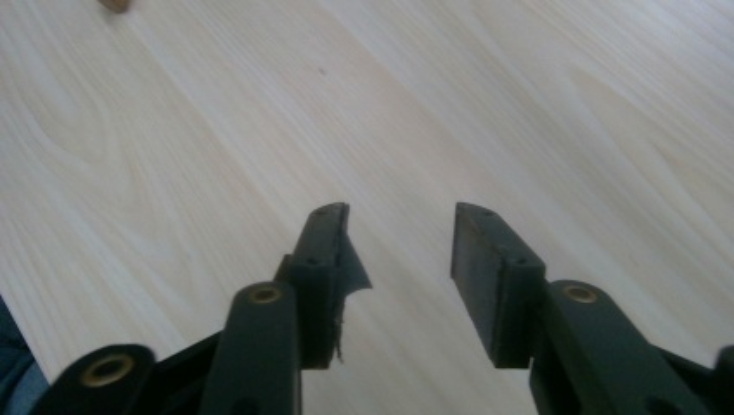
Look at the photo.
Figure out whether the spot at (457, 308) or the spot at (324, 19) is nearer the camera. Tell me briefly.
Answer:
Going with the spot at (457, 308).
Estimate how far the spot at (457, 308) lies from the spot at (637, 51) in the physical scene. Tell me briefly.
Answer:
Roughly 0.15m.
The spot at (352, 21) — depth? Tell me briefly.
Answer:
Maybe 0.18m.
What distance is the spot at (637, 51) from the camera at? Tell me briefly.
Answer:
The depth is 0.18m.
is the spot at (689, 275) closer than 0.38m to the camera
Answer:
yes
